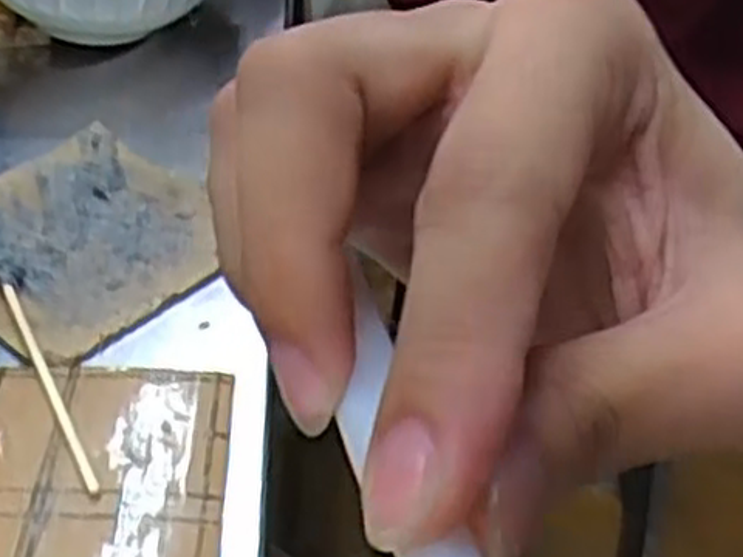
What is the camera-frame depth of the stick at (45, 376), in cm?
44.3
